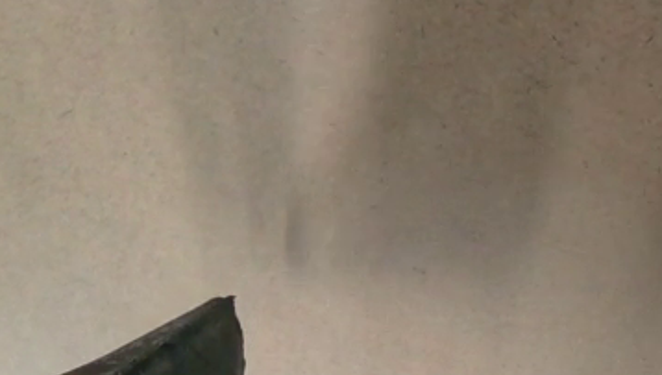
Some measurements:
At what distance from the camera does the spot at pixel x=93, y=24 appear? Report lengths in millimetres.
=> 168 mm.
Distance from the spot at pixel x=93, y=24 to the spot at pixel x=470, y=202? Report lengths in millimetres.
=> 81 mm.
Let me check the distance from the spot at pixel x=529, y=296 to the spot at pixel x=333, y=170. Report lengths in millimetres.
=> 45 mm.
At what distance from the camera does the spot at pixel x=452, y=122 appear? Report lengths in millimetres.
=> 141 mm.
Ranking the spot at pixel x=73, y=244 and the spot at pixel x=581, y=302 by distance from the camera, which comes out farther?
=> The spot at pixel x=73, y=244.
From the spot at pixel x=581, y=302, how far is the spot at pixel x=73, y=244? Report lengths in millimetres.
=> 119 mm.
